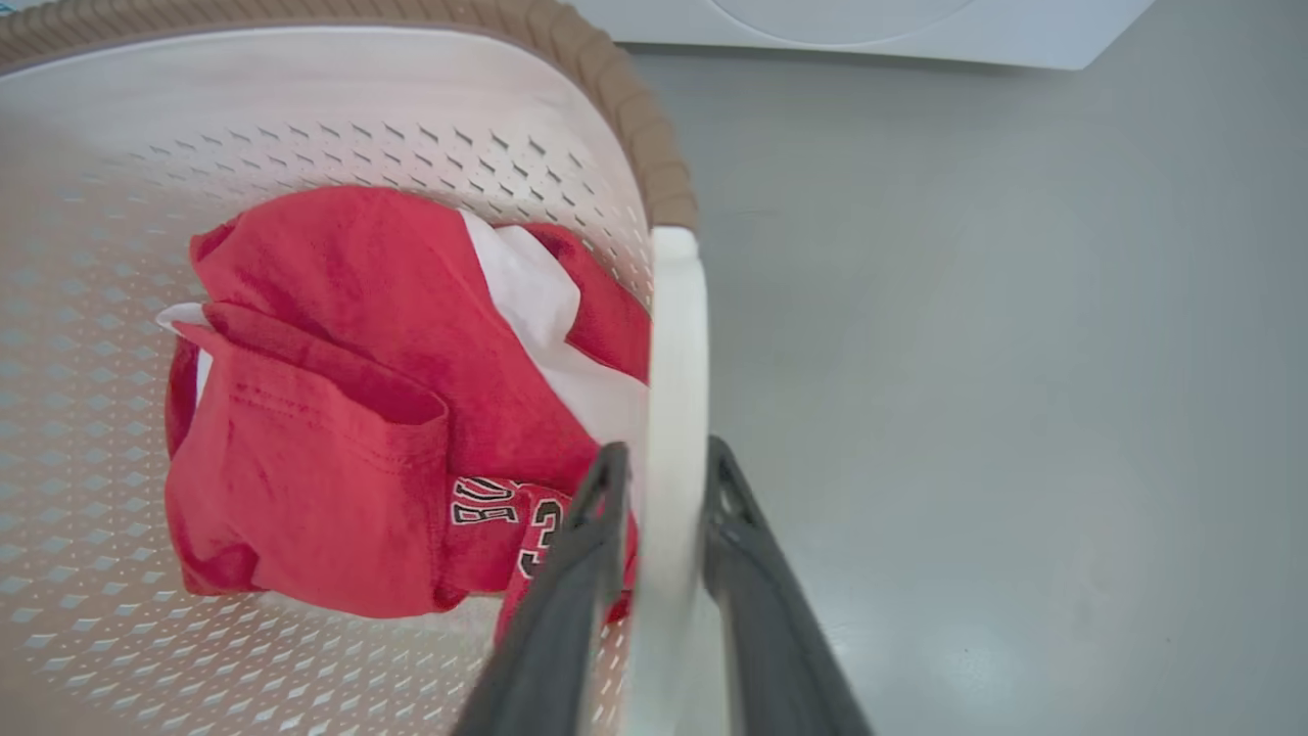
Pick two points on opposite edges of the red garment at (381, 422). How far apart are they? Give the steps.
Real size ≈ 14.5 cm
Endpoints: (359, 613), (409, 195)
Size in the image = √((409 − 359)² + (613 − 195)²) = 421 px
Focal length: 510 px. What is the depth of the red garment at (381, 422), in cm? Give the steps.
Distance = focal length × real size ÷ size in the image = 510 × 14.5 ÷ 421 = 17.6 cm
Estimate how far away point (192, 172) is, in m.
0.168
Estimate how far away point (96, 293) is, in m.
0.183
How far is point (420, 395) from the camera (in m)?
0.166
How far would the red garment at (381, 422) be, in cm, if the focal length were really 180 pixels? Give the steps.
Distance = focal length × real size ÷ size in the image = 180 × 14.5 ÷ 421 = 6.2 cm
